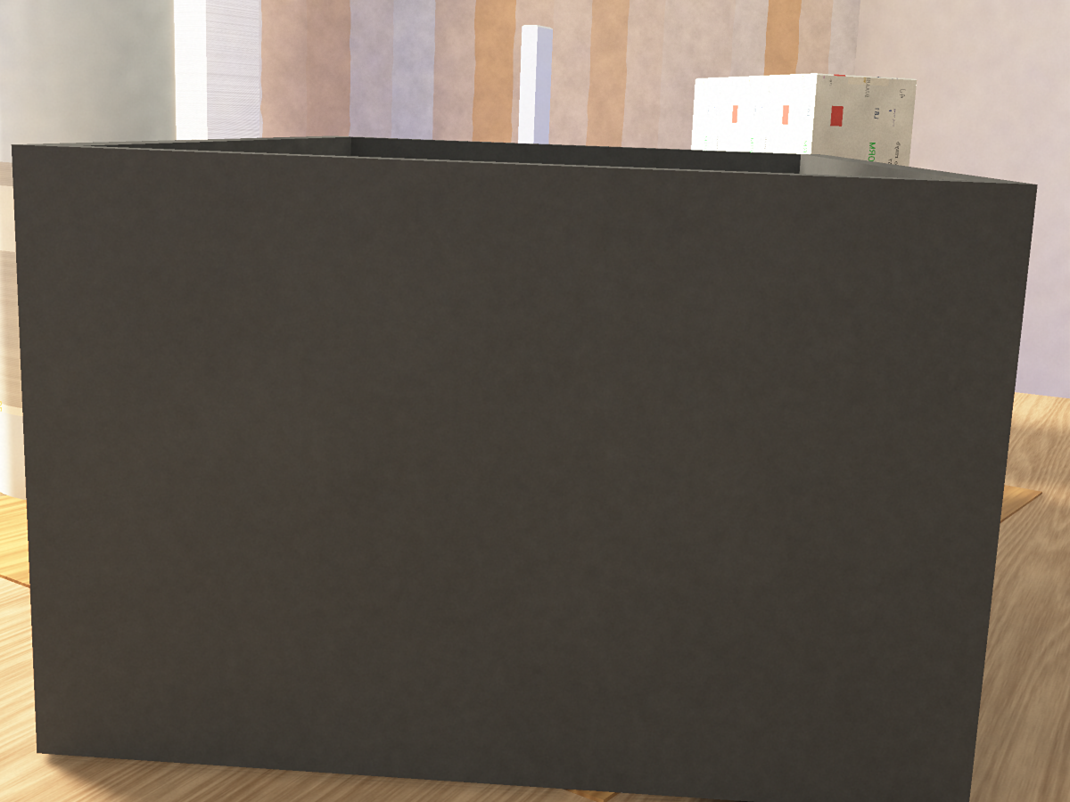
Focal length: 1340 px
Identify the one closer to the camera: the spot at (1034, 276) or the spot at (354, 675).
the spot at (354, 675)
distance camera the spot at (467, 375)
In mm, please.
351 millimetres
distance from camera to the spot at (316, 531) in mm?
362 millimetres
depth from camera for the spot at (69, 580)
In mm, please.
370 millimetres
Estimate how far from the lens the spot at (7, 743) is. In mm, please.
389 millimetres
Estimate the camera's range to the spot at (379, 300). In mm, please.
348 millimetres
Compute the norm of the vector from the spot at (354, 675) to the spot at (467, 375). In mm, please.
90 millimetres
